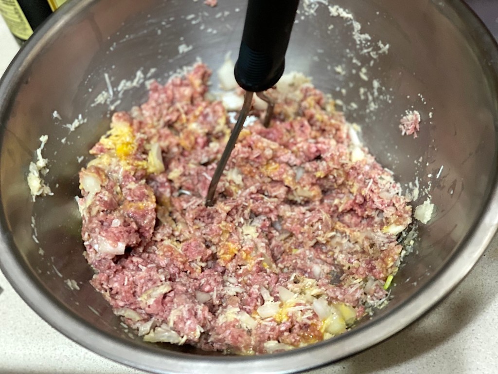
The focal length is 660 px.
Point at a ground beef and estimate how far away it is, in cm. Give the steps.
Pixel: (255, 228)
Opposite edges: (78, 200), (399, 245)
Size in the image = √((399 − 78)² + (245 − 200)²) = 324 px
True size ≈ 21.7 cm
Depth = focal length × true size ÷ size in the image = 660 × 21.7 ÷ 324 = 44.2 cm
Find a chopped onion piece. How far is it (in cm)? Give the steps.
Pixel: (163, 335)
Opposite edges: (144, 336), (181, 337)
Size in the image = √((181 − 144)² + (337 − 336)²) = 37 px
True size ≈ 2.2 cm
Depth = focal length × true size ÷ size in the image = 660 × 2.2 ÷ 37 = 39.2 cm
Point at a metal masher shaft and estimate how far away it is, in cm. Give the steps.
Pixel: (228, 148)
Opposite edges: (205, 205), (251, 91)
Size in the image = √((251 − 205)² + (205 − 91)²) = 123 px
True size ≈ 7.9 cm
Depth = focal length × true size ÷ size in the image = 660 × 7.9 ÷ 123 = 42.4 cm
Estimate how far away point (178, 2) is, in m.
0.472
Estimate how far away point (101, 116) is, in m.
0.470
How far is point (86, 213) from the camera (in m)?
0.421
